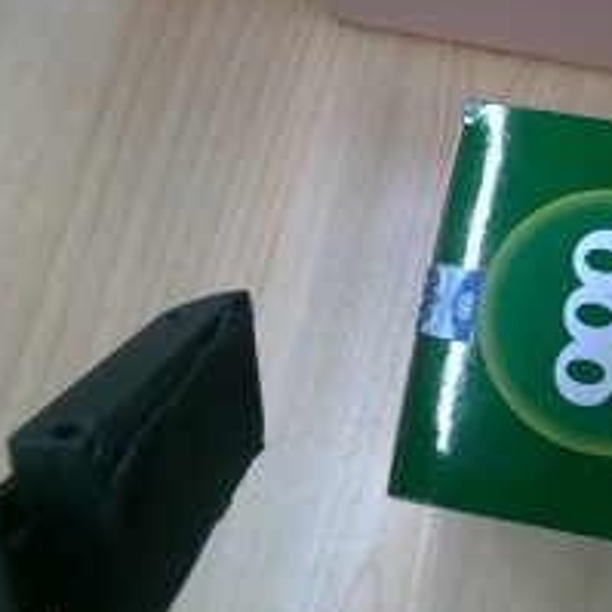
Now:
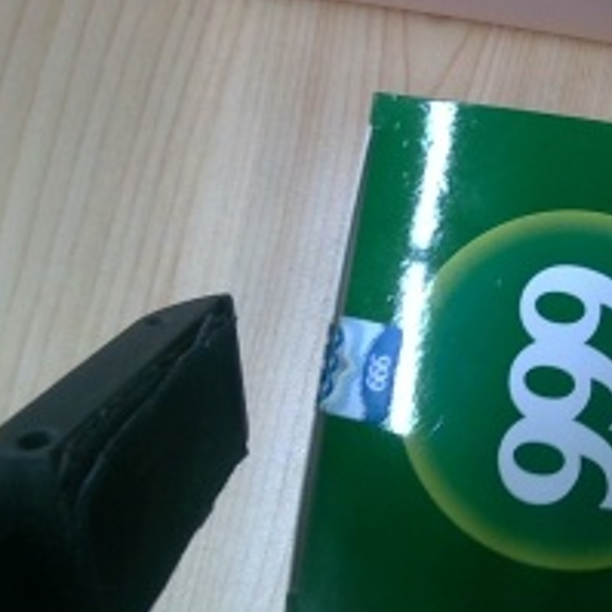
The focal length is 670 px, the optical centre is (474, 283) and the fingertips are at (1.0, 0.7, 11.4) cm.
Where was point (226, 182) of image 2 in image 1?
[317, 182]
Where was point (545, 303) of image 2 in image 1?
[592, 257]
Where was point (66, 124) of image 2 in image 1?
[187, 132]
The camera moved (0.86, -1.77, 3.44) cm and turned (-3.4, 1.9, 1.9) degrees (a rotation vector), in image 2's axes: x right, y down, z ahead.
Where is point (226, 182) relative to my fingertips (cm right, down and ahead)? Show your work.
Match in image 1: (317, 182)
Lens distortion: small
Without the rotation = (317, 182) rotated by (3.4, -1.9, -1.9) degrees = (288, 146)
Shift in x = 288 - 226 = 62 px
Pixels from centre = 288 - 474 = -186 px
Depth = (focal length · move right - pixels from centre · move ahead) / shift = (670 · 0.86 - (-186) · 3.44) / 62 = (576.2 - (-639.84)) / 62 = 1216.04 / 62 = 19.6 cm
Right of the camera = (x - centre x) · depth / focal length = (226 - 474) · 19.6 / 670 = -7.3 cm
Down from the camera = (y - centre y) · depth / focal length = (182 - 283) · 19.6 / 670 = -3.0 cm
From the fingertips = (right, down, depth) - fingertips = (-7.3, -3.0, 19.6) - (1.0, 0.7, 11.4) = (-8.3, -3.7, 8.2) cm
Between the fingers? no
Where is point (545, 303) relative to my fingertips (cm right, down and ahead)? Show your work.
Match in image 1: (592, 257)
Lens distortion: small
Without the rotation = (592, 257) rotated by (3.4, -1.9, -1.9) degrees = (568, 214)
Shift in y = 214 - 303 = -89 px
Pixels from centre = 214 - 283 = -69 px
Depth = (focal length · move down - pixels from centre · move ahead) / shift = (670 · (-1.77) - (-69) · 3.44) / (-89) = (-1185.9 - (-237.36)) / (-89) = -948.54 / (-89) = 10.7 cm
Right of the camera = (x - centre x) · depth / focal length = (545 - 474) · 10.7 / 670 = 1.1 cm
Down from the camera = (y - centre y) · depth / focal length = (303 - 283) · 10.7 / 670 = 0.3 cm
From the fingertips = (right, down, depth) - fingertips = (1.1, 0.3, 10.7) - (1.0, 0.7, 11.4) = (0.1, -0.4, -0.7) cm
Between the fingers? yes
